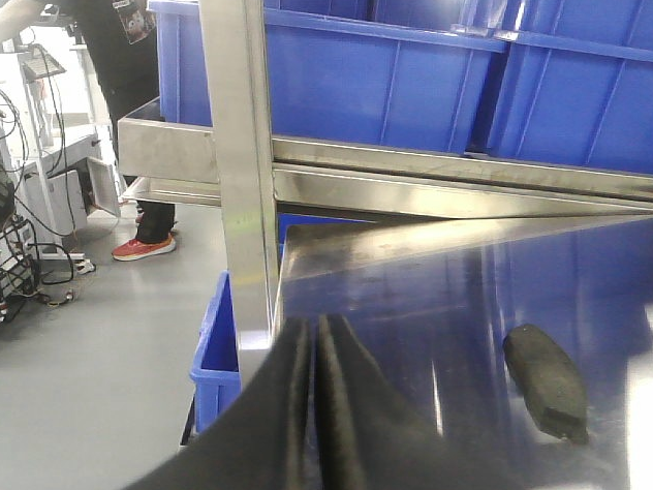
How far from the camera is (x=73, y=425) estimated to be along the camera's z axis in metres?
1.401

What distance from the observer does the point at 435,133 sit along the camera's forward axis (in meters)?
0.718

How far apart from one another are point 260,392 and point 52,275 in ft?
7.927

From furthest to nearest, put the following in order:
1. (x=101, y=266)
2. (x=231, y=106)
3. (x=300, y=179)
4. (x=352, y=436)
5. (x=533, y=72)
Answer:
1. (x=101, y=266)
2. (x=533, y=72)
3. (x=300, y=179)
4. (x=231, y=106)
5. (x=352, y=436)

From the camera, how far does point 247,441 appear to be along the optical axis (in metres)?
0.070

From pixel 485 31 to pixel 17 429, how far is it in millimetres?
1505

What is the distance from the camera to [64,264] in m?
2.269

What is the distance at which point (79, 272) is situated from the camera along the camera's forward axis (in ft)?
7.231

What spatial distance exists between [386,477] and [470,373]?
1.036 feet

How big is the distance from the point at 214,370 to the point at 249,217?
370 millimetres

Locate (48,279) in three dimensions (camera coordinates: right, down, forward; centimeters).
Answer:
(-118.7, 14.7, 216.3)

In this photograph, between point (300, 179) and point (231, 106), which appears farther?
point (300, 179)

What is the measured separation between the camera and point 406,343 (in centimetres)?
39.2

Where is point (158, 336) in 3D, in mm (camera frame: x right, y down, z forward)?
(-582, 316, 1770)

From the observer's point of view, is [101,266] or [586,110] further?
[101,266]

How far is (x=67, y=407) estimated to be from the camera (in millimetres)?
1465

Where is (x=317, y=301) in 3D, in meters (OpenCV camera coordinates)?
(-0.008, 0.050, 0.455)

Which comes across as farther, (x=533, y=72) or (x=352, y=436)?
(x=533, y=72)

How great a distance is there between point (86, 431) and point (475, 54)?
4.373 ft

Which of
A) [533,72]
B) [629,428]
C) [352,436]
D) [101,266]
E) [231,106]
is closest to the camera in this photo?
[352,436]

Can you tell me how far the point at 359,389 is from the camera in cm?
8.5

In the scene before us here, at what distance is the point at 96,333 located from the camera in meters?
1.789

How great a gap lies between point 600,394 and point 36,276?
213.5 centimetres
